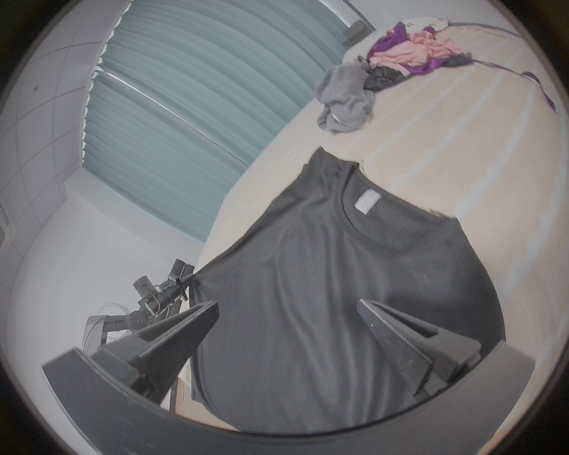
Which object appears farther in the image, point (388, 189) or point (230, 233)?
point (230, 233)

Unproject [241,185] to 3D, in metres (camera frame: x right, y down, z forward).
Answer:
(-0.304, -0.296, 1.049)

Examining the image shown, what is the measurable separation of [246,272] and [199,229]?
7.740ft

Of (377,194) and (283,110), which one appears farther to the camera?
(283,110)

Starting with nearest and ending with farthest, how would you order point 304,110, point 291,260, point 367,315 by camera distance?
point 367,315
point 291,260
point 304,110

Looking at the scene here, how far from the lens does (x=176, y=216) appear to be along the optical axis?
2.056m

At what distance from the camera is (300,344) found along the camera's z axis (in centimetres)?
14.7

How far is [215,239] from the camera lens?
0.817 m

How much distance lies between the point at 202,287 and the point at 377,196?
58.7 cm

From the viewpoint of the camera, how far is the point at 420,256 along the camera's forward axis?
0.107m

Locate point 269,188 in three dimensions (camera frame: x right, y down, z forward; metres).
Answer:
(-0.048, -0.131, 0.508)

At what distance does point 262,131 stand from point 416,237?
62.66 inches

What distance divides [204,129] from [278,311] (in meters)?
1.754

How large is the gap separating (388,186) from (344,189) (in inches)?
2.51

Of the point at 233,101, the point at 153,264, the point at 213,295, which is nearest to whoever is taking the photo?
the point at 213,295

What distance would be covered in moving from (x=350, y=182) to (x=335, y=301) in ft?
0.543

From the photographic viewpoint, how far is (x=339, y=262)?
0.556ft

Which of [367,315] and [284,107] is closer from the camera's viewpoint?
[367,315]

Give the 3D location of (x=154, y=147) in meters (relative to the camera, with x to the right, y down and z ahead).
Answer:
(-1.500, -0.926, 1.320)

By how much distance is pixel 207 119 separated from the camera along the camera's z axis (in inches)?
48.16

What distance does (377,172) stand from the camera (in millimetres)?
193

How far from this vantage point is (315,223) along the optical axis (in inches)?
9.27

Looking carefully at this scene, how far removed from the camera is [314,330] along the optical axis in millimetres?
147
